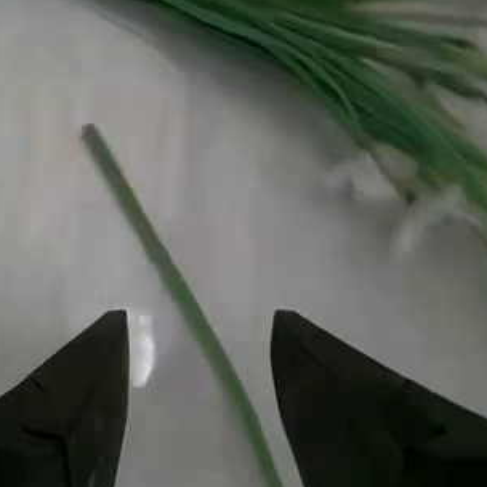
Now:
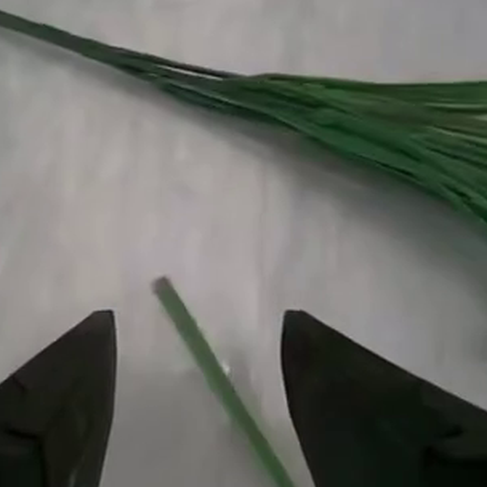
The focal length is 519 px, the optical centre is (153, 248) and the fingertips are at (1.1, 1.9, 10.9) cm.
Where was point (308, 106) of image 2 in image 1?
out of view
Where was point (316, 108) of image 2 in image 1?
out of view
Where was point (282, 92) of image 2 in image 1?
out of view
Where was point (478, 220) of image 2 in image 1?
[316, 89]
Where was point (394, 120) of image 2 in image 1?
[253, 1]
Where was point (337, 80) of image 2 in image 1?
out of view
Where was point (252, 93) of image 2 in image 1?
out of view
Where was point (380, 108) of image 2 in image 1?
out of view
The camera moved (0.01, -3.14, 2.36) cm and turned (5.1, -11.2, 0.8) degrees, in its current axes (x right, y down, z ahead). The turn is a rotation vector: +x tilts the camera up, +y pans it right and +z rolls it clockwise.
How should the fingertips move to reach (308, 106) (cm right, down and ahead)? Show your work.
In image 1: out of view, so can't triangulate
Depth by eye ≈ 15.7 cm
Right of the camera = (x - centre x) × depth / focal length = (308 - 153) × 15.7 / 519 = 4.7 cm
Down from the camera = (y - centre y) × depth / focal length = (106 - 248) × 15.7 / 519 = -4.3 cm
Offset = (right, down, depth) - fingertips = (4.7, -4.3, 15.7) - (1.1, 1.9, 10.9) = (3.6, -6.2, 4.8) cm
Between the fingers? no
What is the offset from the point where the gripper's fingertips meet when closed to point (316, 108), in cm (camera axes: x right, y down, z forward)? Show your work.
In image 1: out of view, so can't triangulate
Depth by eye ≈ 15.6 cm
Right of the camera = (x - centre x) × depth / focal length = (316 - 153) × 15.6 / 519 = 4.9 cm
Down from the camera = (y - centre y) × depth / focal length = (108 - 248) × 15.6 / 519 = -4.2 cm
Offset = (right, down, depth) - fingertips = (4.9, -4.2, 15.6) - (1.1, 1.9, 10.9) = (3.8, -6.1, 4.7) cm
Between the fingers? no
